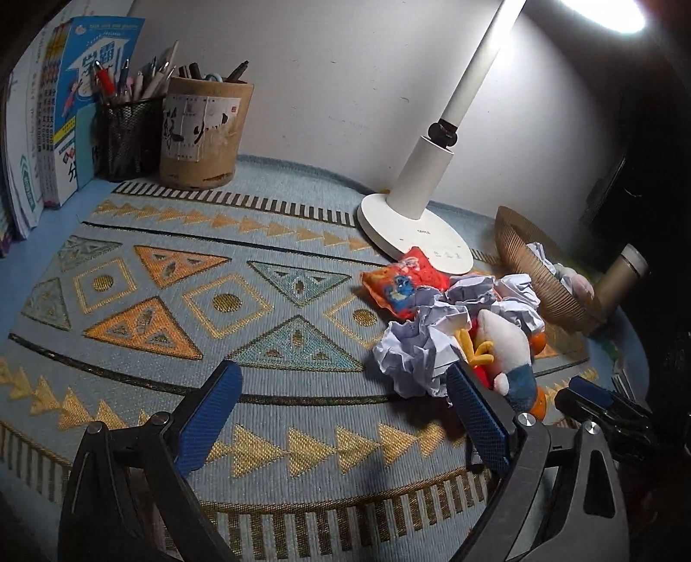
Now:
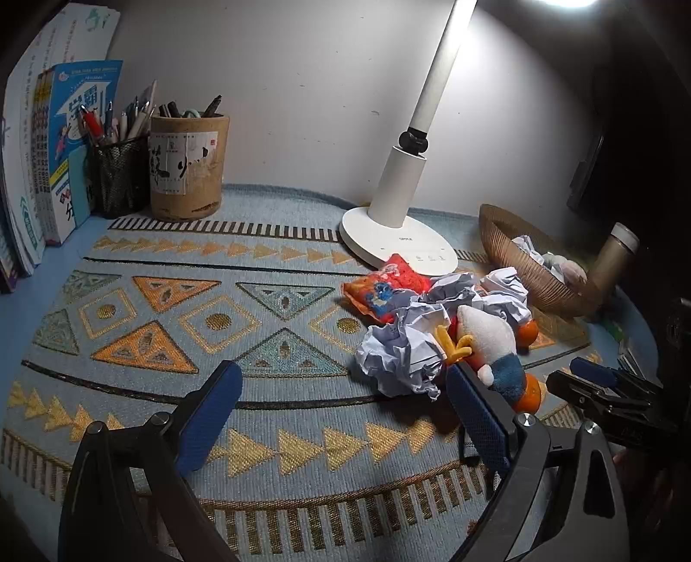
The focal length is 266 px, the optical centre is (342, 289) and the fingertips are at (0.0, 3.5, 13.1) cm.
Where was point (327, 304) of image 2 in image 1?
[343, 293]
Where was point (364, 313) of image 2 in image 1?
[382, 306]
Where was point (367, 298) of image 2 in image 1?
[386, 290]
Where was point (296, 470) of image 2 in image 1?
[306, 471]
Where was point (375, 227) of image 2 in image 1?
[394, 216]
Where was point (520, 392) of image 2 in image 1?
[531, 403]
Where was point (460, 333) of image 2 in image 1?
[480, 338]
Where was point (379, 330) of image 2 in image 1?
[399, 327]
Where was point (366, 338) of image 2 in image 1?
[386, 334]
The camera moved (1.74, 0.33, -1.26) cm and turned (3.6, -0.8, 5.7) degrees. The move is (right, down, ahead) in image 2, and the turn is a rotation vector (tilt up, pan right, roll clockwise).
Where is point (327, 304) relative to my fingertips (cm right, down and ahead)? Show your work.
Same point in image 1: (343, 293)
Lens distortion: small
With the camera's turn undone = (343, 293) rotated by (-3.6, 0.8, -5.7) degrees = (348, 309)
Shift in x = 348 - 327 = 21 px
Pixels from centre = 348 - 342 = 6 px
Depth = (focal length * move right - pixels from centre * move ahead) / shift = (266 * 1.74 - 6 * (-1.26)) / 21 = (462.84 - (-7.56)) / 21 = 470.4 / 21 = 22.4 cm
Right of the camera = (x - centre x) * depth / focal length = (327 - 342) * 22.4 / 266 = -1.3 cm
Down from the camera = (y - centre y) * depth / focal length = (304 - 289) * 22.4 / 266 = 1.3 cm
From the fingertips = (right, down, depth) - fingertips = (-1.3, 1.3, 22.4) - (0.0, 3.5, 13.1) = (-1.3, -2.2, 9.3) cm
Would closing now pinch that exact spot? no
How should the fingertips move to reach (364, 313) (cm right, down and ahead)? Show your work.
Same point in image 1: (382, 306)
Lens distortion: small
With the camera's turn undone = (382, 306) rotated by (-3.6, 0.8, -5.7) degrees = (388, 319)
Shift in x = 388 - 364 = 24 px
Pixels from centre = 388 - 342 = 46 px
Depth = (focal length * move right - pixels from centre * move ahead) / shift = (266 * 1.74 - 46 * (-1.26)) / 24 = (462.84 - (-57.96)) / 24 = 520.8 / 24 = 21.7 cm
Right of the camera = (x - centre x) * depth / focal length = (364 - 342) * 21.7 / 266 = 1.8 cm
Down from the camera = (y - centre y) * depth / focal length = (313 - 289) * 21.7 / 266 = 2.0 cm
From the fingertips = (right, down, depth) - fingertips = (1.8, 2.0, 21.7) - (0.0, 3.5, 13.1) = (1.8, -1.5, 8.6) cm
Would closing now pinch that exact spot? no
